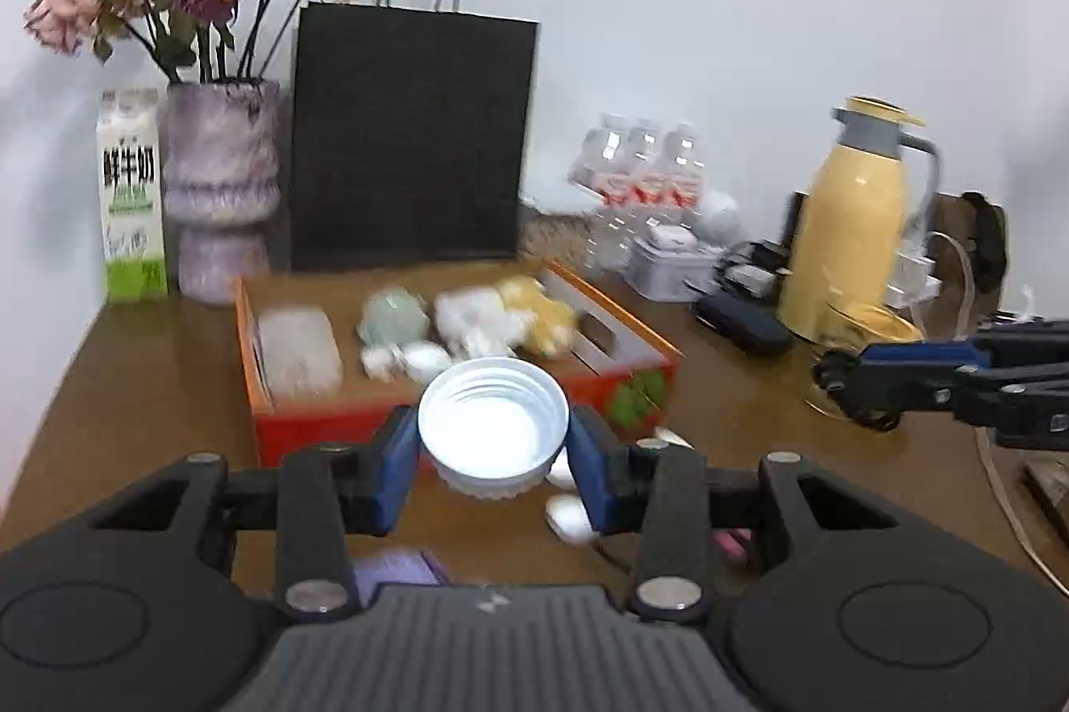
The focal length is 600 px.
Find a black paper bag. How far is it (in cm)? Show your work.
Location: (413, 136)
Edge pixels: (292, 133), (523, 155)
Span in the image = √((523 - 292)² + (155 - 133)²) = 232 px
Physical span ≈ 24.8 cm
Distance = focal length · physical span / span in the image = 600 · 24.8 / 232 = 64.1 cm
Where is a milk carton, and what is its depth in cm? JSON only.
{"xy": [132, 199], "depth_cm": 55.0}
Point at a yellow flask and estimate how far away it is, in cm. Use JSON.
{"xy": [855, 225], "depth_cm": 61.4}
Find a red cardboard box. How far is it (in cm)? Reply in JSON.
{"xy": [307, 424], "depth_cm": 33.8}
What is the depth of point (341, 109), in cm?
58.2
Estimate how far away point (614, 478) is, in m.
0.102
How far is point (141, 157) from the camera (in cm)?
54.2
